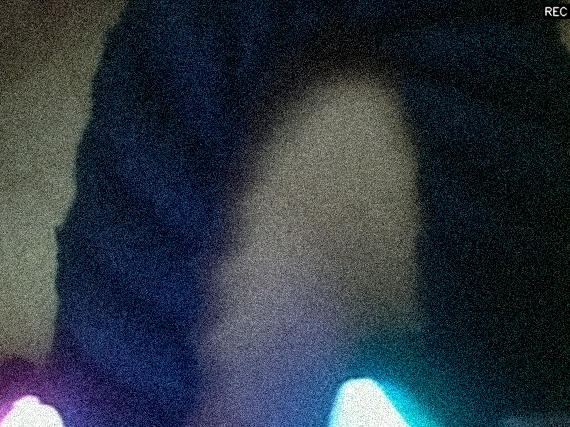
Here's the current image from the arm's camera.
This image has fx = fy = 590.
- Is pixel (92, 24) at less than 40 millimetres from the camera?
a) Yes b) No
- b
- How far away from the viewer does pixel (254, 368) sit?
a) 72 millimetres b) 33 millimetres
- a
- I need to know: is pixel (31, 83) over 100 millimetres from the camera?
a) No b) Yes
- a
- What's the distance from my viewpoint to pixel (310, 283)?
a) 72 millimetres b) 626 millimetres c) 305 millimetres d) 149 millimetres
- a
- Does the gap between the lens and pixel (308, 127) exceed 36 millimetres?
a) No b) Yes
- b
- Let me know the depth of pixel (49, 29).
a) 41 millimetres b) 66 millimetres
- b
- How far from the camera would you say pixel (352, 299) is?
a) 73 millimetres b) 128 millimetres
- a
